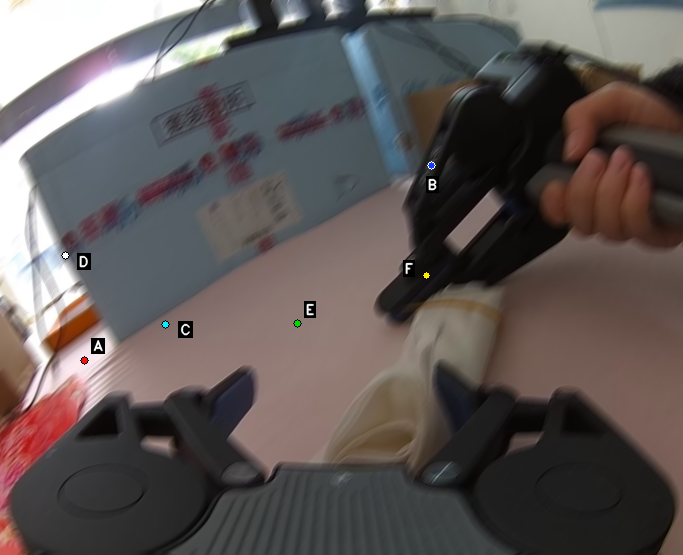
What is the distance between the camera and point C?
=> 36.8cm
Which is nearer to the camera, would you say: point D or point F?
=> Point F
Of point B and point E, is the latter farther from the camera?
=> Yes
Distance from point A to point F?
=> 45.5cm
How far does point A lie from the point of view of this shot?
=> 36.5cm
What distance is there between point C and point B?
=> 34.6cm
